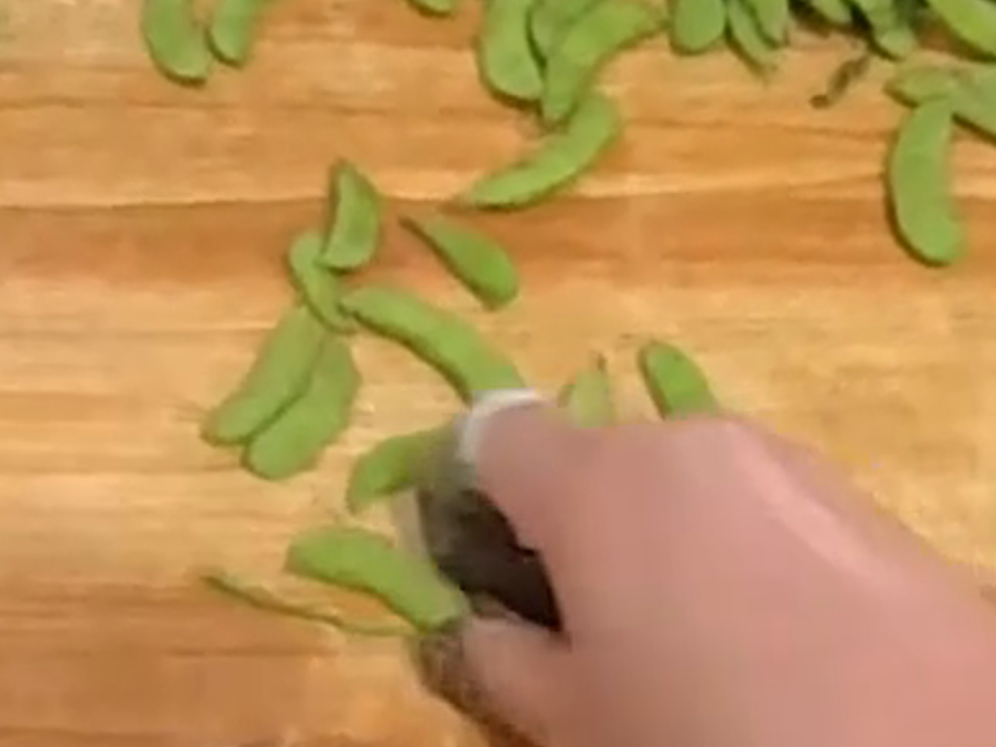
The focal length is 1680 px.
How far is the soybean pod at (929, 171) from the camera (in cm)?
44.7
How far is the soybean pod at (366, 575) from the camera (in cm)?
36.5
